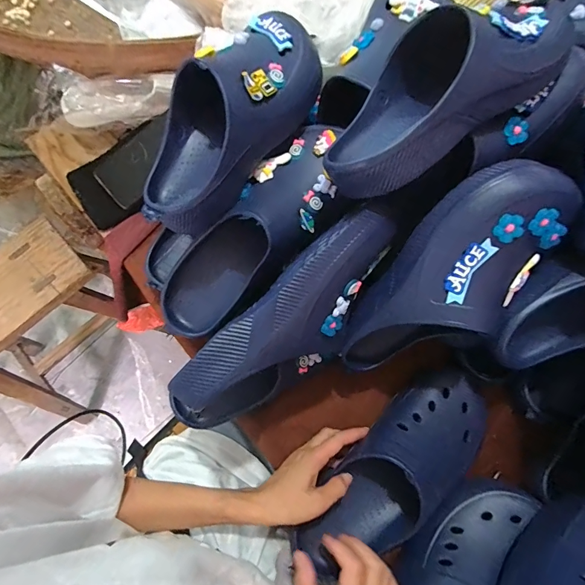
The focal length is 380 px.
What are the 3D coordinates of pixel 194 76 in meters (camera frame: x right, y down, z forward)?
(-0.098, -0.214, 0.375)

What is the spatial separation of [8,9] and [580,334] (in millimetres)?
1013

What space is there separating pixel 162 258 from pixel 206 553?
14.59 inches

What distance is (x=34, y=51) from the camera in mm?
543

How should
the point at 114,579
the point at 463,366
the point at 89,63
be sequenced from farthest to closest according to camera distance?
1. the point at 89,63
2. the point at 463,366
3. the point at 114,579

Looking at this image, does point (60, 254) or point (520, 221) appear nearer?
point (520, 221)

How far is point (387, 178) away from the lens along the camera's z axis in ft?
1.082

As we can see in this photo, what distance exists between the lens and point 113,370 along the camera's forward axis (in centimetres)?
118.4

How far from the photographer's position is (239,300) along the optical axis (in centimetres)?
42.8

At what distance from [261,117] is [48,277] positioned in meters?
0.568

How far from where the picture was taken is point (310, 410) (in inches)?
20.25

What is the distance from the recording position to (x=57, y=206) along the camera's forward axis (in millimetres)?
628

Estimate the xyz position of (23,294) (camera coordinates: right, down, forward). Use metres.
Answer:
(-0.509, 0.005, 0.701)

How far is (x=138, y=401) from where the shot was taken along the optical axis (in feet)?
3.810

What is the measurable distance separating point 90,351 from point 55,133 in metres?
0.754

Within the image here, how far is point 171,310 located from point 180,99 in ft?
0.757

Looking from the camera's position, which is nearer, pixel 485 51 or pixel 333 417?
pixel 485 51

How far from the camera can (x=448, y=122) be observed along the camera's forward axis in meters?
0.327

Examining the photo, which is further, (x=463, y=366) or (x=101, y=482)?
(x=463, y=366)

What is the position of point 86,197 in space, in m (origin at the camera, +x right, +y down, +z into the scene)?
(-0.319, -0.147, 0.576)

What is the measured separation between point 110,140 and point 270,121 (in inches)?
14.80

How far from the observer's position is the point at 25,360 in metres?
1.064

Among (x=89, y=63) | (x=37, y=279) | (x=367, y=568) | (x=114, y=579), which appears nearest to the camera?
(x=114, y=579)
